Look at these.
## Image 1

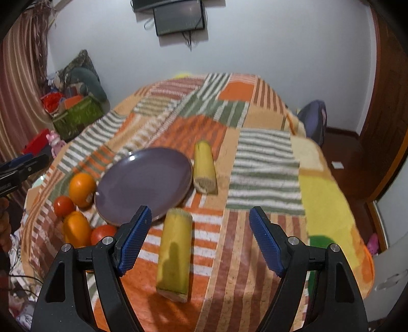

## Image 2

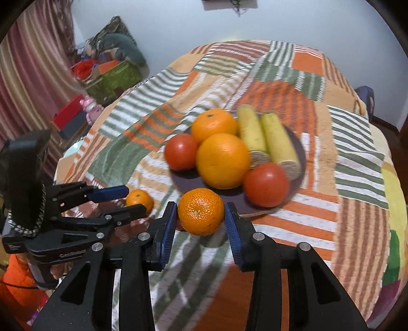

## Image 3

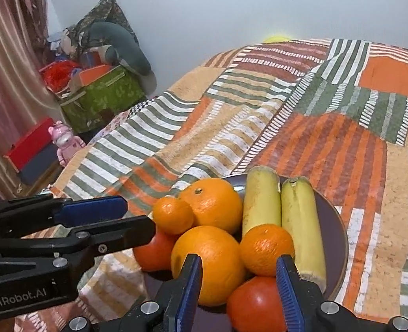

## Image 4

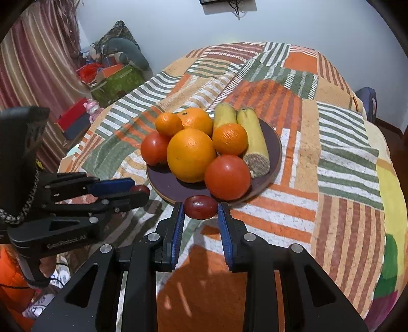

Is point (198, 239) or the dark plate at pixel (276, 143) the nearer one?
point (198, 239)
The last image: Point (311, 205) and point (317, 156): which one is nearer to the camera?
point (311, 205)
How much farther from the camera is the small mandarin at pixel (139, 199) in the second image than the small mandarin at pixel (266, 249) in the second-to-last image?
3.7 centimeters
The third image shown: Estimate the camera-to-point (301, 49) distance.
52.1 centimeters
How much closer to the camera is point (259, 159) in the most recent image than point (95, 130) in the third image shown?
134.9 centimeters
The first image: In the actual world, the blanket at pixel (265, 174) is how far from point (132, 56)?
152.8 centimeters
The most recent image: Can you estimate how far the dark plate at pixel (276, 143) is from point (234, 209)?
10.5 centimeters
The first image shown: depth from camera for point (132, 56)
108.0 centimeters
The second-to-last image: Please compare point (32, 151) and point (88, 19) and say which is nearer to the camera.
point (32, 151)
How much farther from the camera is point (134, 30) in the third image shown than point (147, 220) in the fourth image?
127.7 centimeters
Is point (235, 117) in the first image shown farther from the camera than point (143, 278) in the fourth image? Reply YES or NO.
YES
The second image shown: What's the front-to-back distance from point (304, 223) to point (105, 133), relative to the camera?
19.3 centimeters
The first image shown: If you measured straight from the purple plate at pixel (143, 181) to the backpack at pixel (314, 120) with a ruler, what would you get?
137.8 centimeters
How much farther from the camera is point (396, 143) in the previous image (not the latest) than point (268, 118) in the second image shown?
9.0 centimeters
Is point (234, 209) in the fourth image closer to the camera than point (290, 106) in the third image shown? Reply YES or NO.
YES
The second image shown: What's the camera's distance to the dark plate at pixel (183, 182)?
20.2 centimeters
